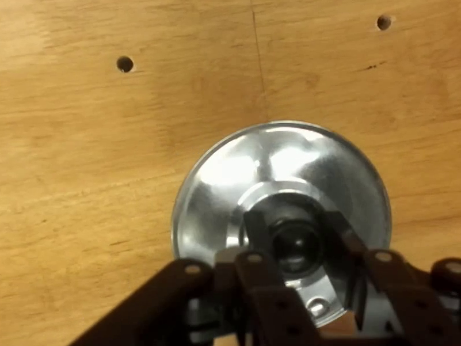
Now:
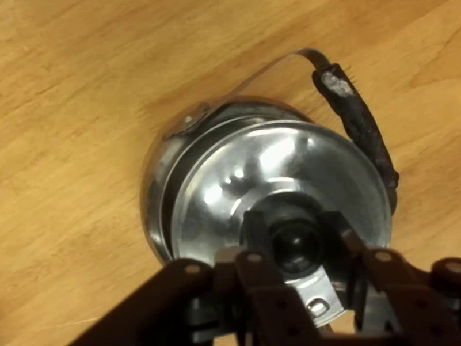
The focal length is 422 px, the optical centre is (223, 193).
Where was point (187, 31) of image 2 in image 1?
hidden
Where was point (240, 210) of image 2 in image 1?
moved
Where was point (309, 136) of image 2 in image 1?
moved
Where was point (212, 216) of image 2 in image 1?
moved
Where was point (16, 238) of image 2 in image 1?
out of view
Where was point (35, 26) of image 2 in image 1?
hidden
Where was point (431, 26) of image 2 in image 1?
out of view
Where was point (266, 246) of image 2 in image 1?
on the gripper
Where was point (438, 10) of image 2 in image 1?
out of view
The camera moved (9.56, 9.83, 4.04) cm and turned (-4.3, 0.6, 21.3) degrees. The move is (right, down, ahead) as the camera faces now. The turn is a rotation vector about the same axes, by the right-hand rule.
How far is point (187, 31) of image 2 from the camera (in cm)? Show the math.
Same point in image 1: hidden, so can't triangulate
Depth: about 24.9 cm
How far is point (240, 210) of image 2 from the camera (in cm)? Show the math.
Same point in image 1: it moved, so can't triangulate
Depth: about 17.2 cm
